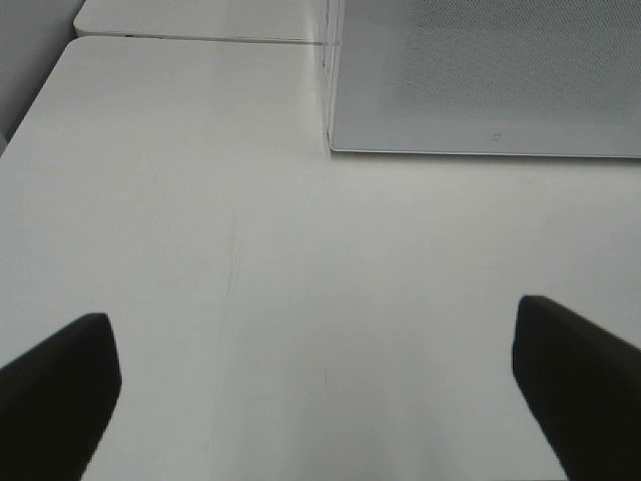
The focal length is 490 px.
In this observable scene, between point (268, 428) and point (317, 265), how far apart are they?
14.5 cm

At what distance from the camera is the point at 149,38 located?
68.5 centimetres

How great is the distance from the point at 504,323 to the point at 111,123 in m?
0.45

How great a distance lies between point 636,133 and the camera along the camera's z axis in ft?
1.67

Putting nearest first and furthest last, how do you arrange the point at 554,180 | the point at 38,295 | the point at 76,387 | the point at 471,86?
the point at 76,387
the point at 38,295
the point at 471,86
the point at 554,180

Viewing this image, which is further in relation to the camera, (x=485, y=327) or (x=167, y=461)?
(x=485, y=327)

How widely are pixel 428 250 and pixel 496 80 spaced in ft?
0.55

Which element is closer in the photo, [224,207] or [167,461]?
[167,461]

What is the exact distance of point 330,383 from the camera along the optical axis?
0.37m

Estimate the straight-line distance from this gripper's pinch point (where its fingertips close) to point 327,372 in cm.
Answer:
26.4

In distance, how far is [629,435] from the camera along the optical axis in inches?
3.24

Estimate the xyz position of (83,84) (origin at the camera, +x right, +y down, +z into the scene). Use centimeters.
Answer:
(-28.5, -16.2, 60.5)

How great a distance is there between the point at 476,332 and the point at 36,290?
359mm

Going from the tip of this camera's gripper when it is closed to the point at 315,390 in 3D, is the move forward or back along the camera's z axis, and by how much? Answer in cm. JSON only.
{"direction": "forward", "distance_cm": 24.1}

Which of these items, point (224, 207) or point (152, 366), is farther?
point (224, 207)

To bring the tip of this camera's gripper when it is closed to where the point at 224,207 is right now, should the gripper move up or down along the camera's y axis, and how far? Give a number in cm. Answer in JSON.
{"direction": "up", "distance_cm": 4.2}

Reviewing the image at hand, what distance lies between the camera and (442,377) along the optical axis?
0.37 metres

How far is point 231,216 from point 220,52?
0.994 feet

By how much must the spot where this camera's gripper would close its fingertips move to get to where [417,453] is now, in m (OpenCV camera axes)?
(0.067, 0.127, 0.216)

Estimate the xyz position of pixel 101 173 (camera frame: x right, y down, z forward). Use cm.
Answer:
(-21.9, -4.5, 50.3)

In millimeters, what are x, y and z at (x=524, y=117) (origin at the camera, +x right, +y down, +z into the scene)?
(203, -100, 492)

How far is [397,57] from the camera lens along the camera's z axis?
44.1 centimetres

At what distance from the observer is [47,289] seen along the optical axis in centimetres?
40.8

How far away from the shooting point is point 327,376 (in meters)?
0.37

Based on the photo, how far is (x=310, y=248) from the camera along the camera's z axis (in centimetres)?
45.1

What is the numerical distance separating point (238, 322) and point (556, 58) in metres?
0.36

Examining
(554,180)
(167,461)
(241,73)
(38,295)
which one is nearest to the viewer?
(167,461)
